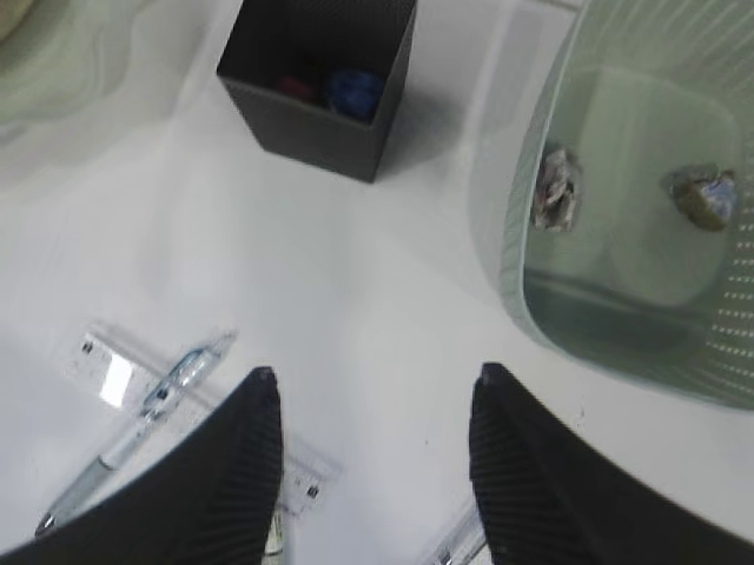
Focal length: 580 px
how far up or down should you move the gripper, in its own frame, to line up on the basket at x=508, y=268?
down by 0.047 m
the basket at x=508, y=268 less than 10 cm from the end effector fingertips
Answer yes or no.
no
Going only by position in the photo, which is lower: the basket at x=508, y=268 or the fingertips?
the fingertips
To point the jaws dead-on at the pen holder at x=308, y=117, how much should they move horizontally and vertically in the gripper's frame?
left by 0.026 m / up by 0.024 m
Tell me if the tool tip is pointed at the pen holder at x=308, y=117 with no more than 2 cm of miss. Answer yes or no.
no
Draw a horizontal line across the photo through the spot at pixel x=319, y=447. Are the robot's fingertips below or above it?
above
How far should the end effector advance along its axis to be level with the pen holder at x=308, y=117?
0.166 m
